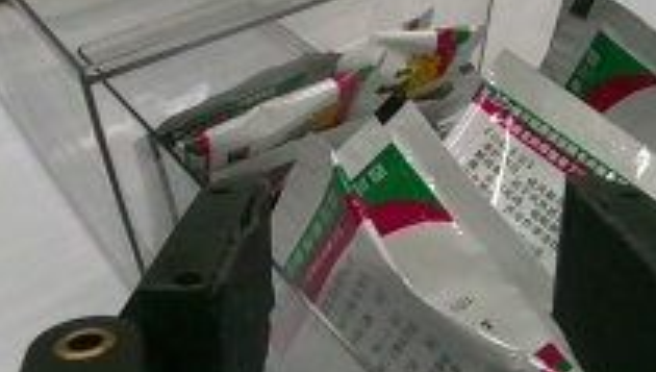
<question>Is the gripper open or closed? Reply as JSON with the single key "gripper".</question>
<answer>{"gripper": "open"}</answer>
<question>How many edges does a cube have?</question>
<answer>A cube has twelve edges.</answer>
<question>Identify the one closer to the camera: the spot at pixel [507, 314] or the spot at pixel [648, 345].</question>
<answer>The spot at pixel [648, 345].</answer>
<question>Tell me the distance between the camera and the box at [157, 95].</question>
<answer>Roughly 18.5 cm.</answer>
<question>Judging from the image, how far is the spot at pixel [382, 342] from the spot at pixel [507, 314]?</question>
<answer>Roughly 2.9 cm.</answer>
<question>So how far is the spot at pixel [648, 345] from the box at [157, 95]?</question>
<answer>Roughly 14.4 cm.</answer>
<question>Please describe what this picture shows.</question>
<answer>Two dark gripper jaws reach toward a clear container holding several silvery-white packets with green and red printing.</answer>
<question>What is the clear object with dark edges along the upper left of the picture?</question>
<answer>It looks like a transparent plastic box or bin.</answer>
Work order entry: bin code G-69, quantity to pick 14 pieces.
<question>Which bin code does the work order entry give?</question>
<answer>G-69</answer>
